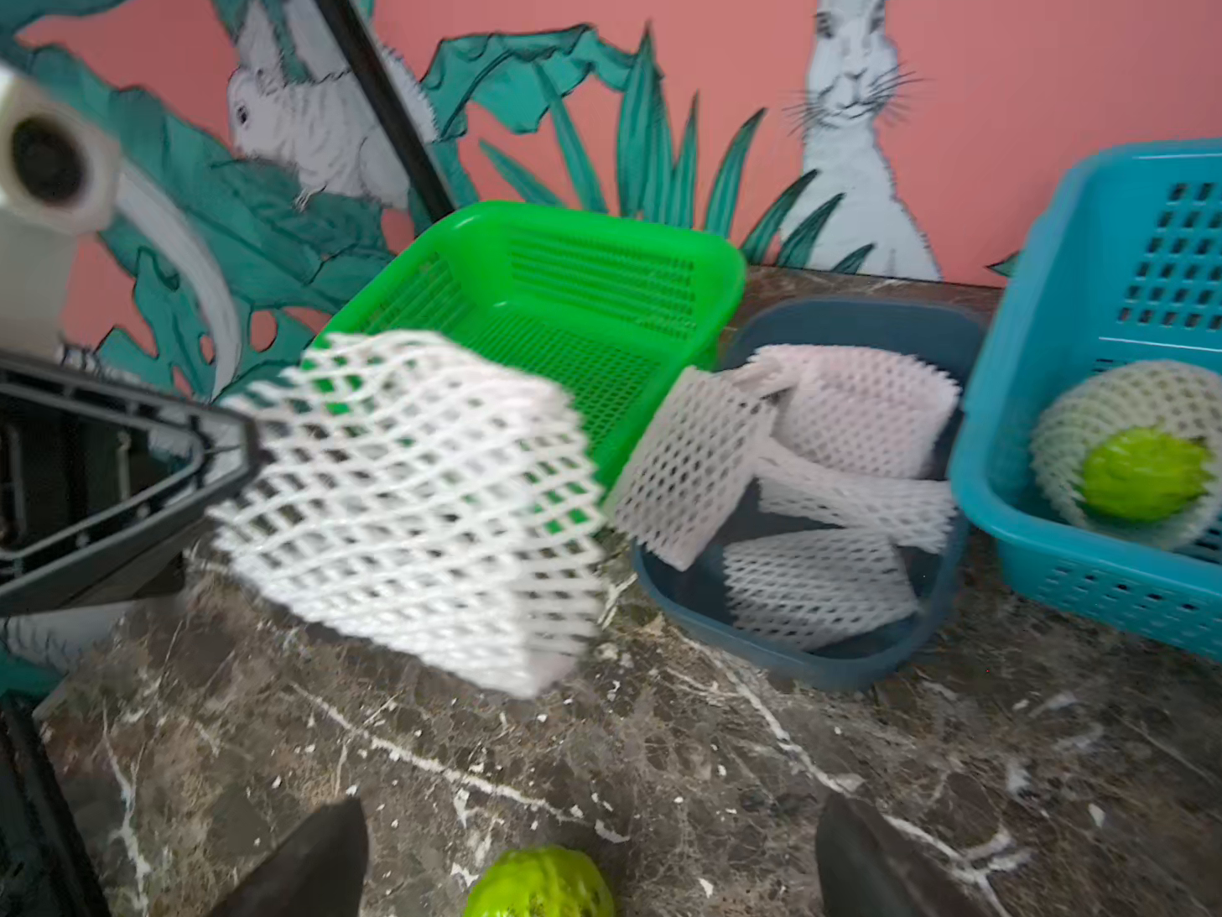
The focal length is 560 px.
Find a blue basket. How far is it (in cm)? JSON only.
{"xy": [1212, 254], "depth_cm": 31.7}
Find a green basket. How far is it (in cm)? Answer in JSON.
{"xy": [591, 299], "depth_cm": 53.9}
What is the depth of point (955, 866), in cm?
26.7
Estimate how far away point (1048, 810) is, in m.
0.267
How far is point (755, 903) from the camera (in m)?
0.284
